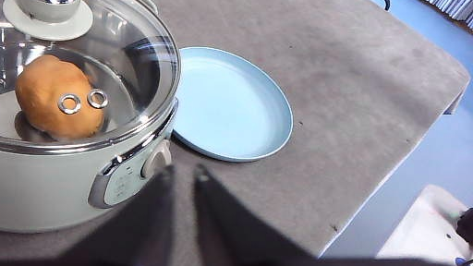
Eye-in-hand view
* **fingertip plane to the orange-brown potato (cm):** 24.0
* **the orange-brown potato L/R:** left
